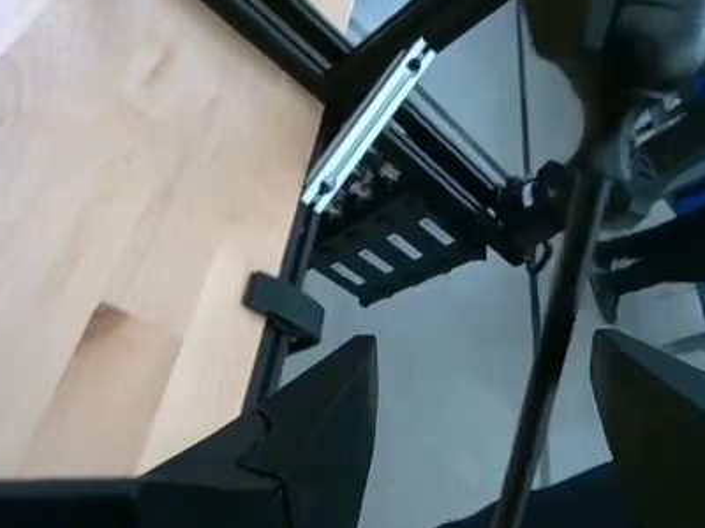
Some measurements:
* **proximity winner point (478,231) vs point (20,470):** point (20,470)
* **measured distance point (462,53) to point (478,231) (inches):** 102.4
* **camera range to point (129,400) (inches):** 11.4
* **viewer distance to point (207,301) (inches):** 13.4
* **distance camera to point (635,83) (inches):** 3.1
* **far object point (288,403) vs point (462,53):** point (462,53)
